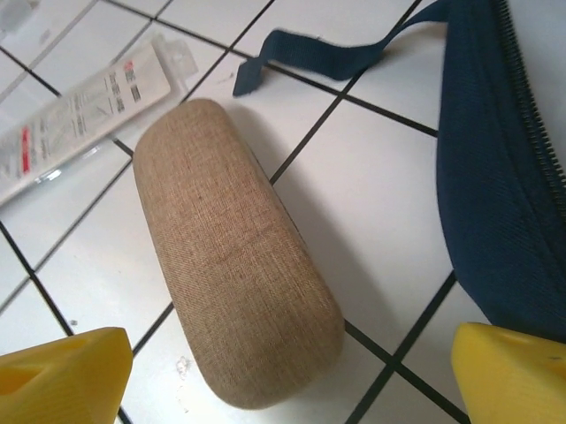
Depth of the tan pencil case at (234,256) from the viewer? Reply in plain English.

I'd say 14.3 cm.

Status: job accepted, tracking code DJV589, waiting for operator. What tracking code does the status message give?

DJV589

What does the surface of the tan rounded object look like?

It has a fine, woven fabric-like texture.

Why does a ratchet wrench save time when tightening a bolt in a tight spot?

It turns the bolt in one direction and swings back freely, so you don't have to lift it off and refit it.

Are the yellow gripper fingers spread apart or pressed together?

The yellow fingers are spread wide apart.

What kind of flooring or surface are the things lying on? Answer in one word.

Tiles

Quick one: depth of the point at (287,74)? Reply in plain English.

Around 21.7 cm.

